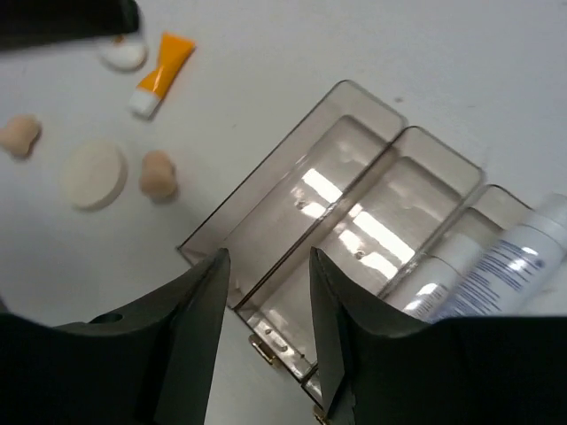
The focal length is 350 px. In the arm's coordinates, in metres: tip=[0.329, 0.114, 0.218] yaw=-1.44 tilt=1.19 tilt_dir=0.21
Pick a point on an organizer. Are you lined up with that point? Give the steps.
Organizer: at (333, 176)
Going straight down, the gripper lands at: (315, 293)
Gap right in the picture ~ 0.022 m
Gap up in the picture ~ 0.121 m
Picture right, in the arm's axes = (cos(yaw), sin(yaw)) = (cos(-1.44), sin(-1.44)) = (0.130, -0.991)
Picture up, in the arm's axes = (-sin(yaw), cos(yaw)) = (0.991, 0.130)
Move = gap right * picture right + gap up * picture up = 0.022 * (0.130, -0.991) + 0.121 * (0.991, 0.130) = (0.123, -0.006) m
Target = tip + move = (0.329, 0.114) + (0.123, -0.006) = (0.452, 0.108) m
Distance to move = sqrt(0.123**2 + (-0.006)**2) = 0.123 m
Lined up (within 0.02 m)? 0.123 >= 0.02, so no
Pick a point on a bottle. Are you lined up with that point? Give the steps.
Bottle: at (510, 274)
Going straight down, the gripper lands at: (315, 293)
Gap right in the picture ~ 0.143 m
Gap up in the picture ~ 0.004 m
Picture right, in the arm's axes = (cos(yaw), sin(yaw)) = (cos(-1.44), sin(-1.44)) = (0.130, -0.991)
Picture up, in the arm's axes = (-sin(yaw), cos(yaw)) = (0.991, 0.130)
Move = gap right * picture right + gap up * picture up = 0.143 * (0.130, -0.991) + 0.004 * (0.991, 0.130) = (0.023, -0.141) m
Target = tip + move = (0.329, 0.114) + (0.023, -0.141) = (0.352, -0.027) m
Distance to move = sqrt(0.023**2 + (-0.141)**2) = 0.143 m
Lined up (within 0.02 m)? 0.143 >= 0.02, so no
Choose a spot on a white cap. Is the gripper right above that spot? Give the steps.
White cap: at (143, 104)
Going straight down, the gripper lands at: (315, 293)
Gap right in the picture ~ -0.203 m
Gap up in the picture ~ 0.224 m
Picture right, in the arm's axes = (cos(yaw), sin(yaw)) = (cos(-1.44), sin(-1.44)) = (0.130, -0.991)
Picture up, in the arm's axes = (-sin(yaw), cos(yaw)) = (0.991, 0.130)
Move = gap right * picture right + gap up * picture up = -0.203 * (0.130, -0.991) + 0.224 * (0.991, 0.130) = (0.196, 0.230) m
Target = tip + move = (0.329, 0.114) + (0.196, 0.230) = (0.525, 0.344) m
Distance to move = sqrt(0.196**2 + 0.230**2) = 0.302 m
Lined up (within 0.02 m)? 0.302 >= 0.02, so no
